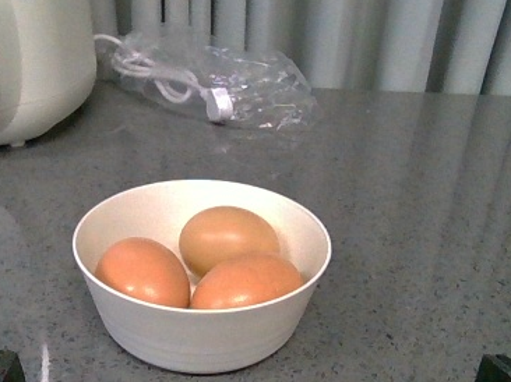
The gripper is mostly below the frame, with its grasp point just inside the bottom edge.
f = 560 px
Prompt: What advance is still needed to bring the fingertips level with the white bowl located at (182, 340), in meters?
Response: The white bowl located at (182, 340) is 0.098 meters ahead.

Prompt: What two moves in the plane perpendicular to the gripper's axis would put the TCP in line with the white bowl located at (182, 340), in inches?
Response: The alignment correction needed for the white bowl located at (182, 340) in the gripper's own frame is 0.5 inches to the left and 3.0 inches down.

